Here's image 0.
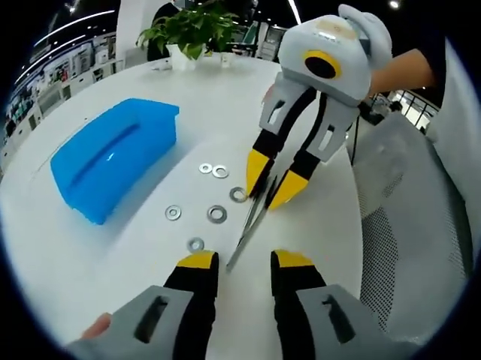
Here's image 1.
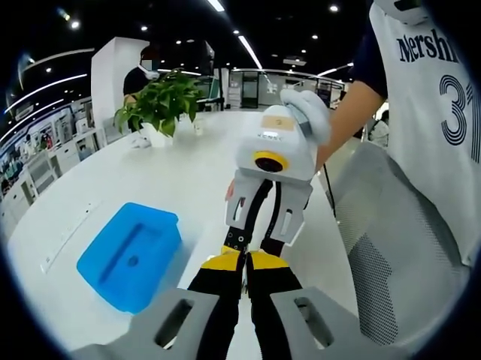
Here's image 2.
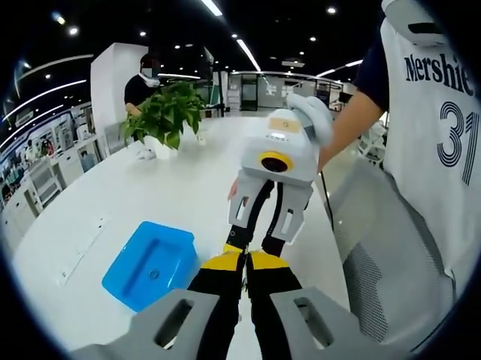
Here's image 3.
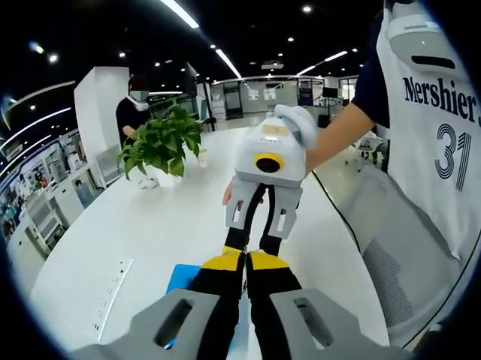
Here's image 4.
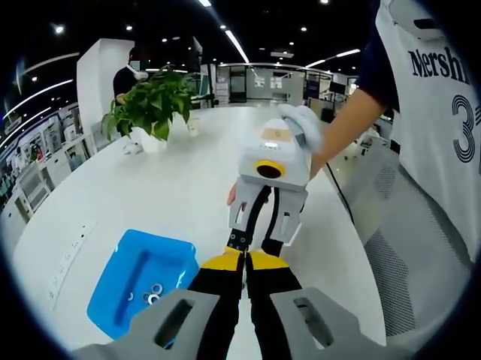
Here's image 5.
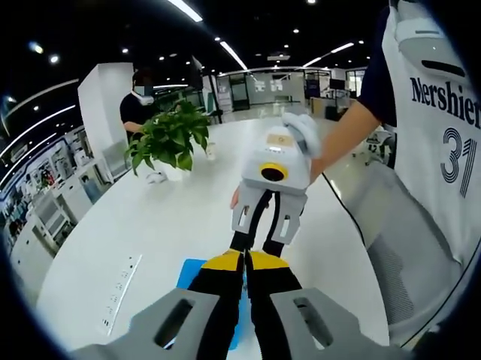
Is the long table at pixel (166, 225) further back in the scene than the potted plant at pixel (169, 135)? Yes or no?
no
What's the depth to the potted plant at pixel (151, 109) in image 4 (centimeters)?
42.8 cm
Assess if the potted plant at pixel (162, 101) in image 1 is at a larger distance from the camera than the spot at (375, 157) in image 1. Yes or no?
yes
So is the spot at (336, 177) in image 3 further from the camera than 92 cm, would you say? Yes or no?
yes
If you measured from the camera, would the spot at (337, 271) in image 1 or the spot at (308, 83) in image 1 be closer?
the spot at (337, 271) in image 1
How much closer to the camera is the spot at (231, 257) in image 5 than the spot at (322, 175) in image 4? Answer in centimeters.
30.7 cm
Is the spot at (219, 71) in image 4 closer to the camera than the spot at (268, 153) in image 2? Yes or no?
no
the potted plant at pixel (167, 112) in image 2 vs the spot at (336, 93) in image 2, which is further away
the spot at (336, 93) in image 2
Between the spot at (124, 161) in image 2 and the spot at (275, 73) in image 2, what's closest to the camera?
the spot at (124, 161) in image 2
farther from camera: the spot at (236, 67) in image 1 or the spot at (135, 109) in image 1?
the spot at (236, 67) in image 1
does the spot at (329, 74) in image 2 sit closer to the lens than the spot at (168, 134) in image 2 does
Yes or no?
no
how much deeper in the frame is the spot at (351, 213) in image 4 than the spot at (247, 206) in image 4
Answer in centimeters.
10.7 cm
